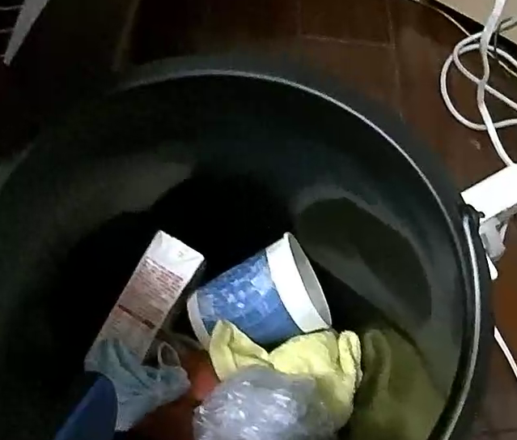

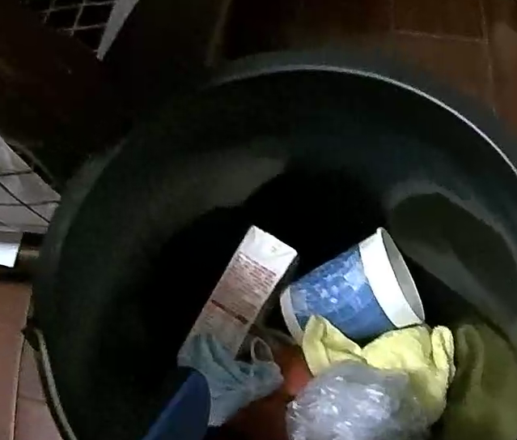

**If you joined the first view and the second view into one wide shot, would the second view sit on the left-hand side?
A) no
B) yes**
B

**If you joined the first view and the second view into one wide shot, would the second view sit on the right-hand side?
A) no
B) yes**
A

